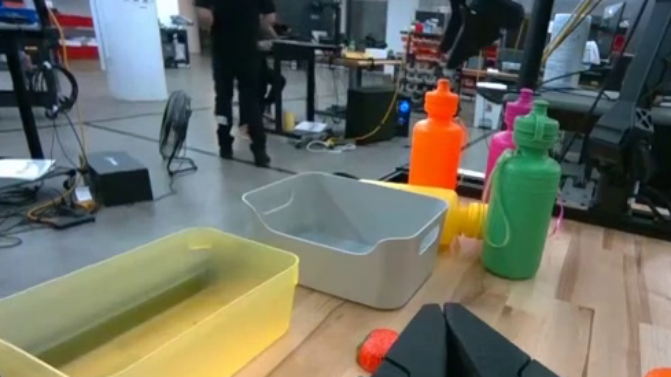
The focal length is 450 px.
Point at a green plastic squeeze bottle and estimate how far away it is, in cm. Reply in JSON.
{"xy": [526, 178], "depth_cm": 46.7}
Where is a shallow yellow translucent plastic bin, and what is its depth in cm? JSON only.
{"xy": [132, 333], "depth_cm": 36.2}
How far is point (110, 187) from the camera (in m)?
2.806
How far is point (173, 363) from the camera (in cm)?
27.5
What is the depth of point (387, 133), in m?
5.081
